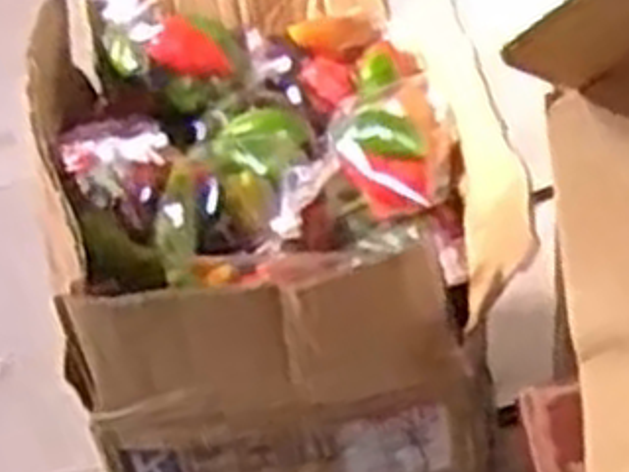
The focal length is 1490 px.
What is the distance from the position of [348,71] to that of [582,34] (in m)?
0.635

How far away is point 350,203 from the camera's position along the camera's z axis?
3.490 ft

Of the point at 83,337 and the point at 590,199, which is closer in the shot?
the point at 590,199

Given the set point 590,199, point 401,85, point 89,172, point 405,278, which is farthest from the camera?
point 401,85

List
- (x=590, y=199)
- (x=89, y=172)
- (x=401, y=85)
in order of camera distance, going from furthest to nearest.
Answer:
(x=401, y=85), (x=89, y=172), (x=590, y=199)

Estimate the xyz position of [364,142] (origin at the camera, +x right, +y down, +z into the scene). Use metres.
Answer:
(0.036, -0.067, 1.063)

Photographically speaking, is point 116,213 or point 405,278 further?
point 116,213

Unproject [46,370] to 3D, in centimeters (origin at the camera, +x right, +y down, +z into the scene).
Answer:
(-25.8, 13.0, 147.0)

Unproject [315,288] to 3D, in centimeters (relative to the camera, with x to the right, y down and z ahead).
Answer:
(0.1, 3.2, 91.1)

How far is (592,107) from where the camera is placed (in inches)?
22.15

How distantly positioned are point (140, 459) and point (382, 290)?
23.0cm

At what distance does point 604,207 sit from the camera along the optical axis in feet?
1.790

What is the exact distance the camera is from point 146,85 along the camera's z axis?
1.171 m

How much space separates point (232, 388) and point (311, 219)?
147mm

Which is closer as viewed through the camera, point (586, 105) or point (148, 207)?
point (586, 105)

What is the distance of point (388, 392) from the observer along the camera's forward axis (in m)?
0.987

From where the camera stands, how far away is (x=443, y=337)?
3.128ft

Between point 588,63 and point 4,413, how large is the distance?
1.016 metres

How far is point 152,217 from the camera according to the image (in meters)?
1.038

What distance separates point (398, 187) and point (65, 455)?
53.3 centimetres

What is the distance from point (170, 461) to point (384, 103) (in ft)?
0.997

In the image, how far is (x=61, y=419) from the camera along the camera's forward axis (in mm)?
1449

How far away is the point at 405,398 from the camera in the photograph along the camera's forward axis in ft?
3.257
